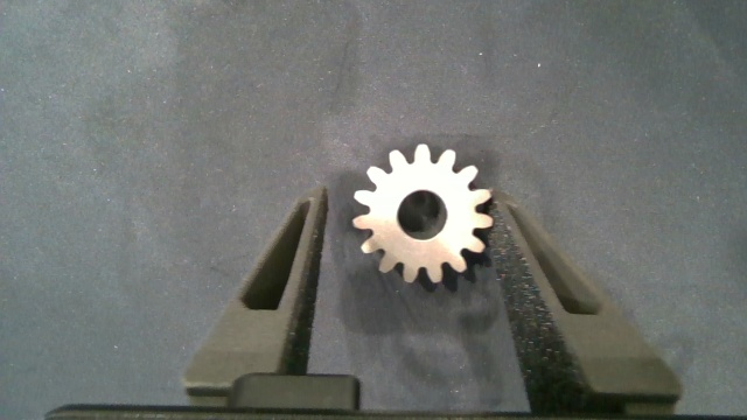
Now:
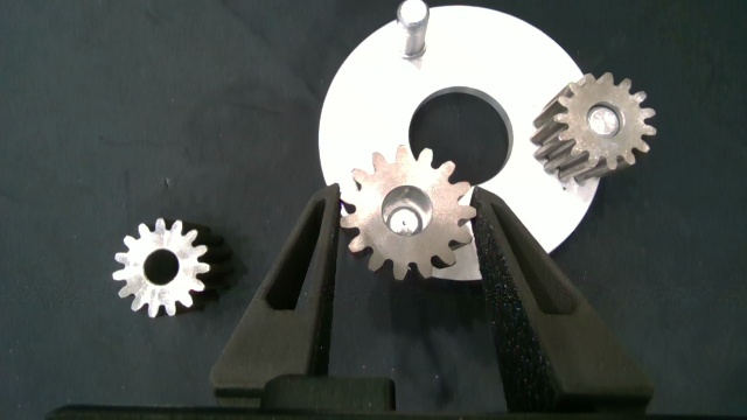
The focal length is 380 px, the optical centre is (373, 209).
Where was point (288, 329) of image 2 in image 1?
on the gripper
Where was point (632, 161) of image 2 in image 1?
out of view
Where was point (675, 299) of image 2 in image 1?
out of view
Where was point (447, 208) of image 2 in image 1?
moved
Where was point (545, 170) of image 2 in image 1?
out of view
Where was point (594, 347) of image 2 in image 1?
on the gripper
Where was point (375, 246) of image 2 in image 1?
moved
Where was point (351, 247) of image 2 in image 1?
on the gripper
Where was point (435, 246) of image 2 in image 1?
moved
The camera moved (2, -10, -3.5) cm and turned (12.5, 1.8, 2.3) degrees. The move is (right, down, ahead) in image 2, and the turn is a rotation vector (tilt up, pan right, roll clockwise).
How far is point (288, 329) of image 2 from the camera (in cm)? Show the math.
In image 1: it moves with the camera, so can't triangulate
Depth by eye ~ 7.1 cm
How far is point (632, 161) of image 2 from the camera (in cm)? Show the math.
In image 1: out of view, so can't triangulate
Depth by eye ~ 15.7 cm
